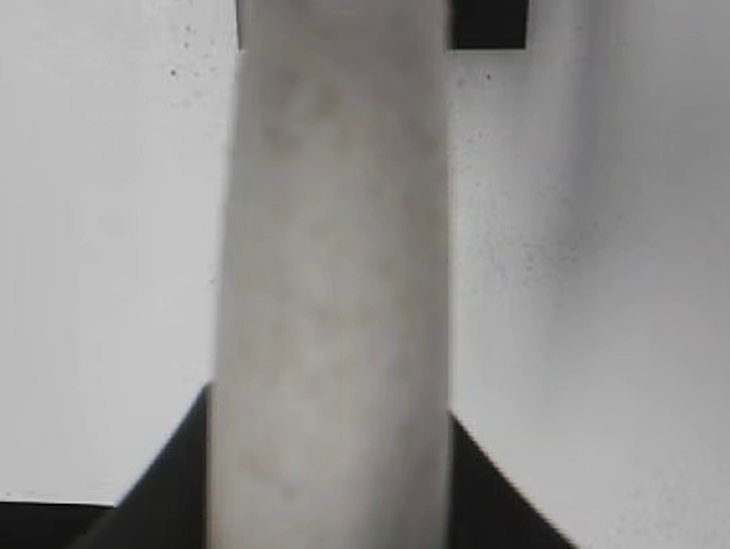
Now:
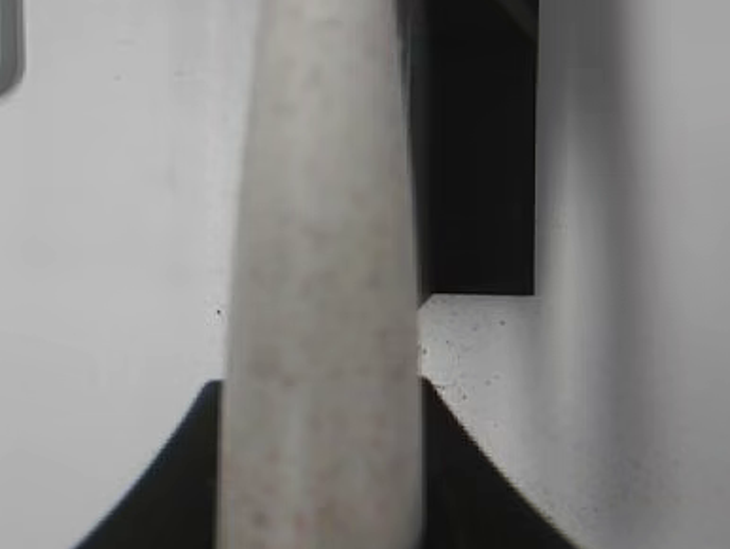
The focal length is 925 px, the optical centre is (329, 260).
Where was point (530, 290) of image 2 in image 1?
[521, 43]
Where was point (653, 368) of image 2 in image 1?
[643, 121]
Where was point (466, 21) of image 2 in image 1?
out of view
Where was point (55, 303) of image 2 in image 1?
out of view
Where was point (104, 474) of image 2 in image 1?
[72, 241]
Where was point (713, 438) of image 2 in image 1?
[696, 189]
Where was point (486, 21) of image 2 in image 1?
out of view
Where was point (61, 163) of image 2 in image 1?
out of view
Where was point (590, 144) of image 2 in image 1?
out of view
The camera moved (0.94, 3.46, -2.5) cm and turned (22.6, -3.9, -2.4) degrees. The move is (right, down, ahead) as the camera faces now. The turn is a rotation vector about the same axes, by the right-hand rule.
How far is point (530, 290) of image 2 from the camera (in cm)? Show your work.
Same point in image 1: (521, 43)
Lens distortion: small
With the camera's turn undone = (521, 43) rotated by (-22.6, 3.9, 2.4) degrees = (587, 422)
Disparity in y = 422 - 290 = 132 px
Pixels from centre = 422 - 260 = 162 px
Depth = (focal length * move down - pixels from centre * move ahead) / disparity = (925 * 3.46 - 162 * (-2.5)) / 132 = (3200.5 - (-405)) / 132 = 3605.5 / 132 = 27.3 cm
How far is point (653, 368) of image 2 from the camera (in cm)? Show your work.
Same point in image 1: (643, 121)
Lens distortion: small
With the camera's turn undone = (643, 121) rotated by (-22.6, 3.9, 2.4) degrees = (722, 508)
Disparity in y = 508 - 368 = 140 px
Pixels from centre = 508 - 260 = 248 px
Depth = (focal length * move down - pixels from centre * move ahead) / disparity = (925 * 3.46 - 248 * (-2.5)) / 140 = (3200.5 - (-620)) / 140 = 3820.5 / 140 = 27.3 cm
